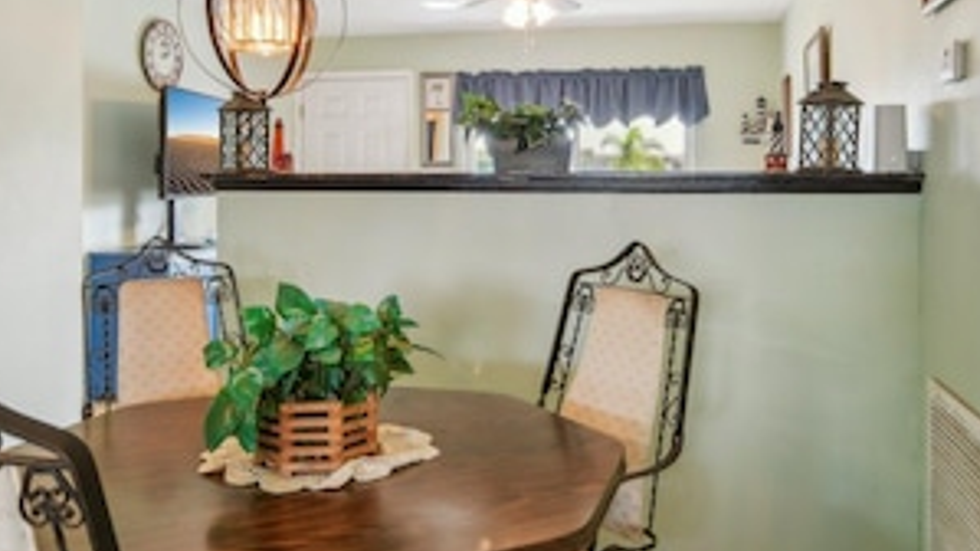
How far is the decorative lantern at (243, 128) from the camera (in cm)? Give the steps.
Edge pixels: (243, 93), (242, 173)
True size ≈ 26.3 cm
Size in the image = √((243 − 242)² + (173 − 93)²) = 80 px
Focal length ≈ 960 px
Depth = focal length × true size / size in the image = 960 × 26.3 / 80 = 315.6 cm
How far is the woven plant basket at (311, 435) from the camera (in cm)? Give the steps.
Edge pixels: (257, 441), (379, 432)
True size ≈ 19.8 cm
Size in the image = √((379 − 257)² + (441 − 432)²) = 122 px
Depth = focal length × true size / size in the image = 960 × 19.8 / 122 = 155.8 cm
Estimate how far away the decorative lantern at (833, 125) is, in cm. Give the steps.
Edge pixels: (828, 78), (827, 171)
True size ≈ 27.1 cm
Size in the image = √((828 − 827)² + (171 − 78)²) = 93 px
Depth = focal length × true size / size in the image = 960 × 27.1 / 93 = 279.7 cm
